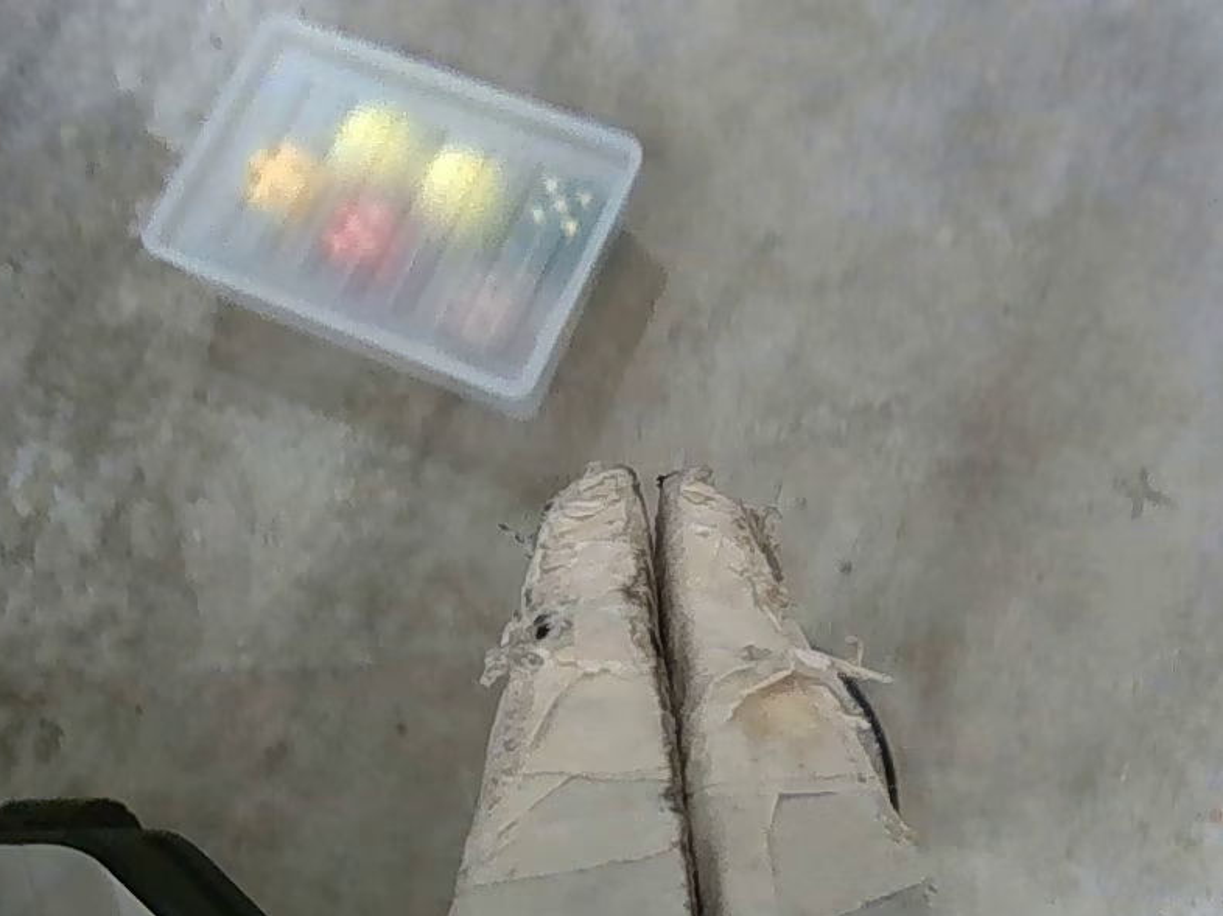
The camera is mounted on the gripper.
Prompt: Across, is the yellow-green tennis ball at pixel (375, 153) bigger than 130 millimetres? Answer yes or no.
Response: no

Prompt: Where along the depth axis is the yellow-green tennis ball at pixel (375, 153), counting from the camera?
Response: approx. 631 millimetres

